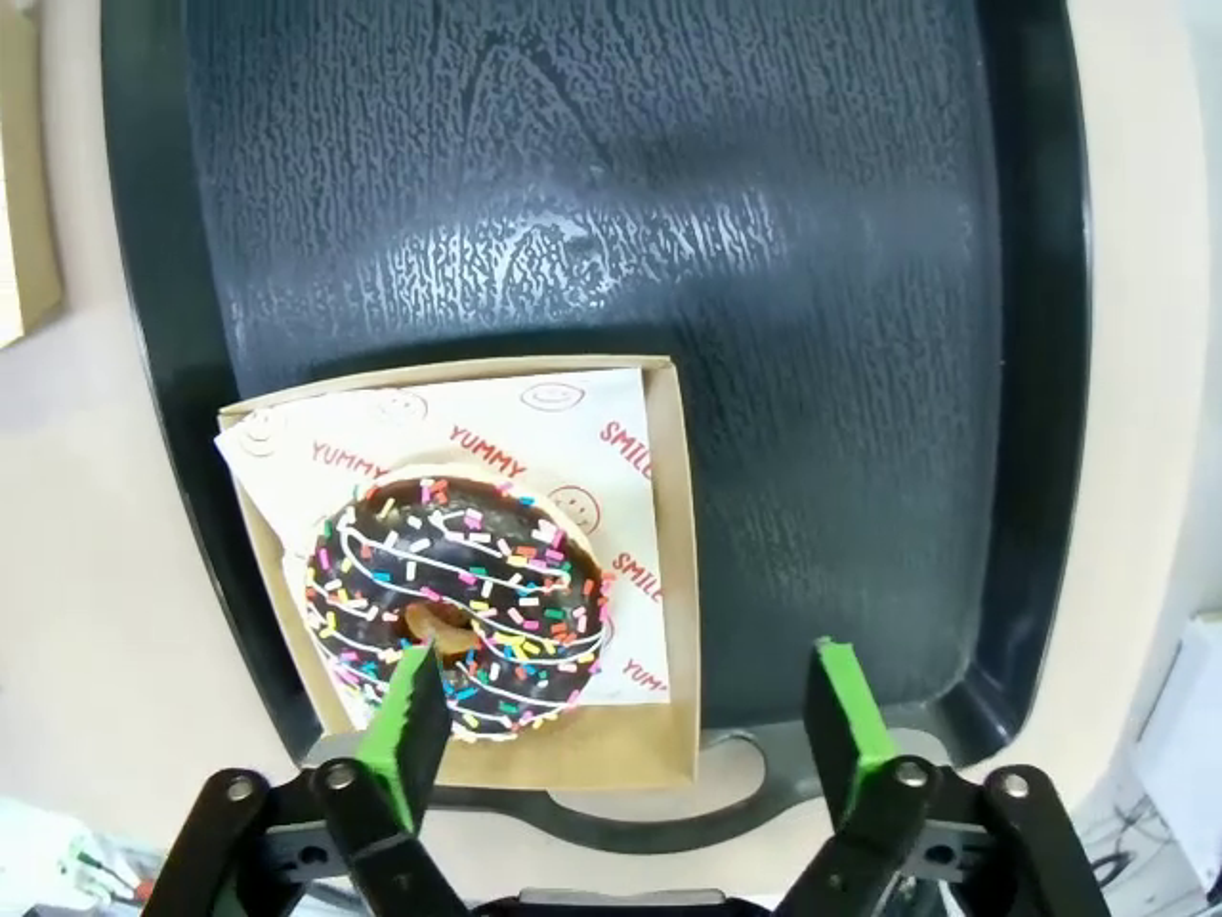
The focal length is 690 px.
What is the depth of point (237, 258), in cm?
19.4
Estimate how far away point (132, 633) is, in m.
0.266
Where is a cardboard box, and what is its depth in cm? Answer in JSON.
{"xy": [642, 746], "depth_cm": 21.9}
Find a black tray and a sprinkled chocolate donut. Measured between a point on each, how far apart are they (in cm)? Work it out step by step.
Black tray: pixel (808, 199), depth: about 18.1 cm
Sprinkled chocolate donut: pixel (461, 562), depth: about 18.3 cm
Difference across the image: about 14.0 cm
Depth difference = 18.3 - 18.1 = 0.2 cm
Total distance = sqrt(difference across the image^2 + depth difference^2) = sqrt(14.0^2 + 0.2^2) = 14.0 cm
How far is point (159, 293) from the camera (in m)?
0.181
